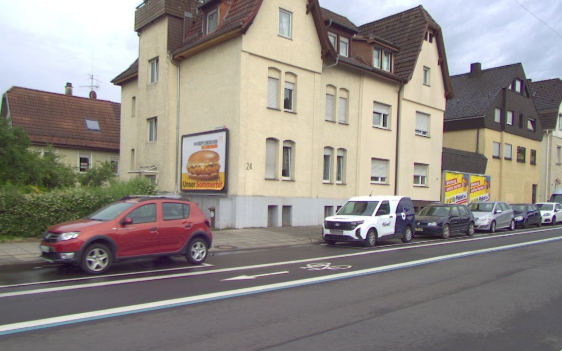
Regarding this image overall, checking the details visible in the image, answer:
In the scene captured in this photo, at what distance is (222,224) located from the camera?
18636 mm

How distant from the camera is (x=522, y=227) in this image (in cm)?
2649

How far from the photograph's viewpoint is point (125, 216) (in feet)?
30.6

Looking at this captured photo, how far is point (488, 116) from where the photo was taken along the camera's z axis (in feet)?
122

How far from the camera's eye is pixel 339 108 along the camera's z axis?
958 inches

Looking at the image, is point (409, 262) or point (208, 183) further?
point (208, 183)

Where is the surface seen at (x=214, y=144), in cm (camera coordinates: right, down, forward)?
(-309, -137, 2012)

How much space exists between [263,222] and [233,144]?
12.0 feet

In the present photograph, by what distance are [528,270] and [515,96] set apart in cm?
3405

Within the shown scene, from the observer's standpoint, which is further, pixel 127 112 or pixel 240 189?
pixel 127 112

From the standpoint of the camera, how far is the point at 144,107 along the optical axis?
2390 centimetres

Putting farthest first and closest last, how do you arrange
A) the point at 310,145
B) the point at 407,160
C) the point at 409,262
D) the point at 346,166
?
1. the point at 407,160
2. the point at 346,166
3. the point at 310,145
4. the point at 409,262

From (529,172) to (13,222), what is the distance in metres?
42.8

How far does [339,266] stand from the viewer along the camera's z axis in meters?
10.7

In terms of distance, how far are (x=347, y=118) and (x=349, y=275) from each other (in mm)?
16617

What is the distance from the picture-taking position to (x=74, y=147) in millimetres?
32975

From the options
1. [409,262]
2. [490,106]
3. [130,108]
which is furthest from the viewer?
[490,106]

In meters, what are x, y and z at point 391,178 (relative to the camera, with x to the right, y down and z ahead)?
(6.56, 0.19, 27.71)

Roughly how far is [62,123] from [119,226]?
28.7 metres

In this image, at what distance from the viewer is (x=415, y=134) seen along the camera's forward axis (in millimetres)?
29170

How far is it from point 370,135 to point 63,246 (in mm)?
20435

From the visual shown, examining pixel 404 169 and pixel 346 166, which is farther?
pixel 404 169

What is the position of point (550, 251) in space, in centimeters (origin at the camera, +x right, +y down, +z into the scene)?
(809, 227, 1452)
